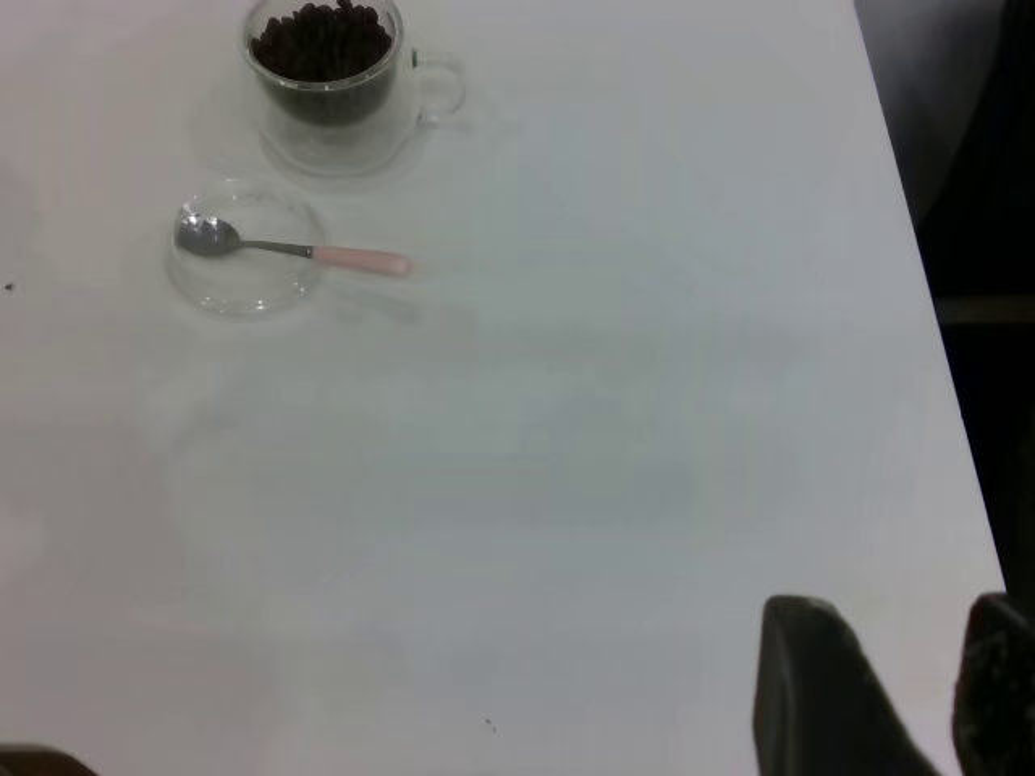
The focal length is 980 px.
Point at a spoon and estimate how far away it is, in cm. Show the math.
Location: (211, 238)
Edges: (175, 232), (412, 266)
Size in pixels = √((412 − 175)² + (266 − 232)²) = 239 px
Actual size ≈ 13.3 cm
Depth = focal length × actual size / size in pixels = 980 × 13.3 / 239 = 54.5 cm
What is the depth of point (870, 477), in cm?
49.8
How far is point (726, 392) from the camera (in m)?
0.52
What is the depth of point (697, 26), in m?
0.65
